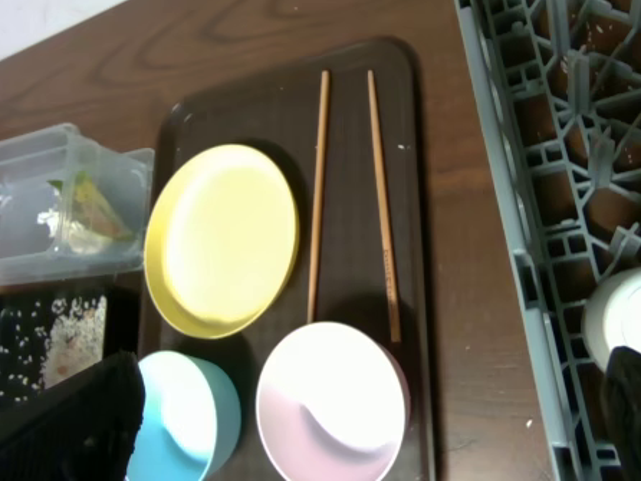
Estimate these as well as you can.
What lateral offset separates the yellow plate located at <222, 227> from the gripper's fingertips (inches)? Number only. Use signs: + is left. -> 5.6
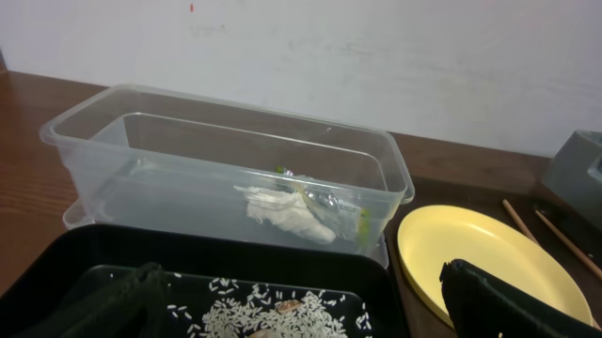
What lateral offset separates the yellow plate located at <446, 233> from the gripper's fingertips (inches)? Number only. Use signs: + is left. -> -6.8
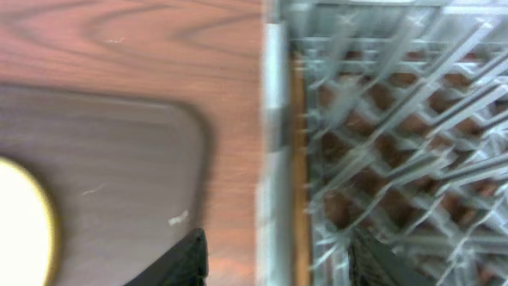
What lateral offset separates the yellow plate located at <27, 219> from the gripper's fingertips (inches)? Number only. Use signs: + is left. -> 8.3
